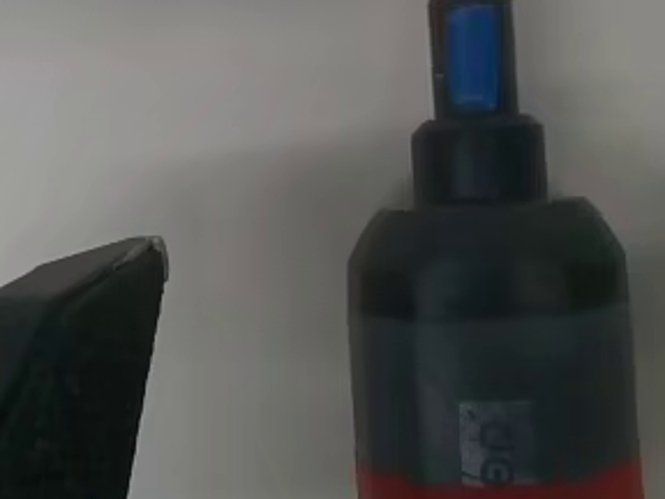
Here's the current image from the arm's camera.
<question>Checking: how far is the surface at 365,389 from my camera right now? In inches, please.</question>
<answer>4.4 in</answer>
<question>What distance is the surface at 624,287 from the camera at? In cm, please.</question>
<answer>11.0 cm</answer>
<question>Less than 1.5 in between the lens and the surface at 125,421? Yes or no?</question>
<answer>no</answer>
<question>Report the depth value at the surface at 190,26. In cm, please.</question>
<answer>12.8 cm</answer>
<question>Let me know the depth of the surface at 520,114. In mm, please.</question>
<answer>113 mm</answer>
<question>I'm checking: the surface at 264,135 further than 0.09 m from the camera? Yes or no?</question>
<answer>yes</answer>
